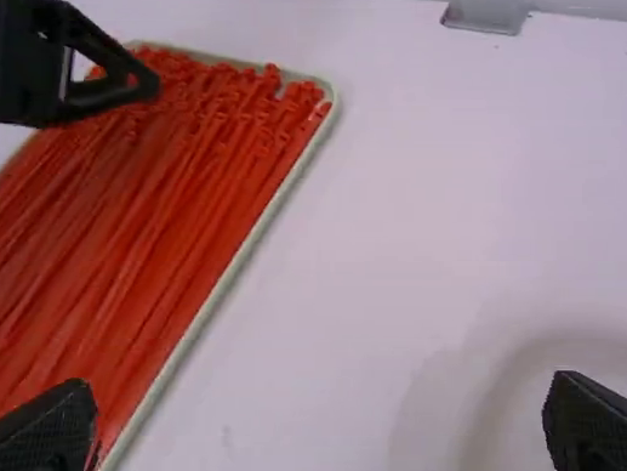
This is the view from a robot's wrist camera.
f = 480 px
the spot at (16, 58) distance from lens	9 in
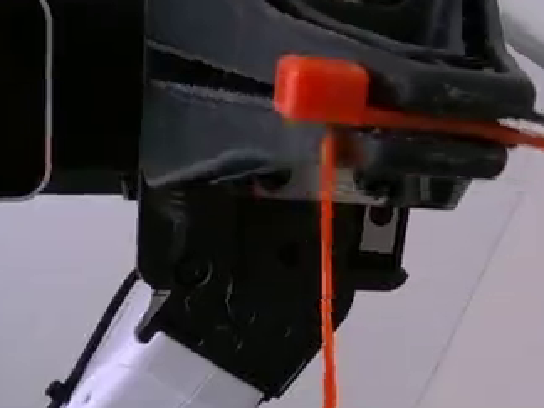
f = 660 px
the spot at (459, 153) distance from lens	3 in
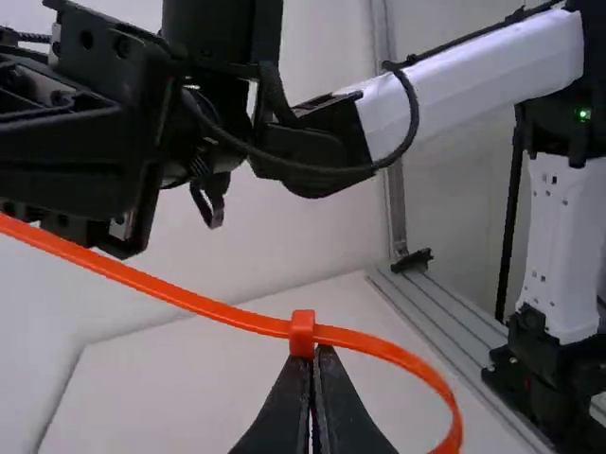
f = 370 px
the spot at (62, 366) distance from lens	30 in
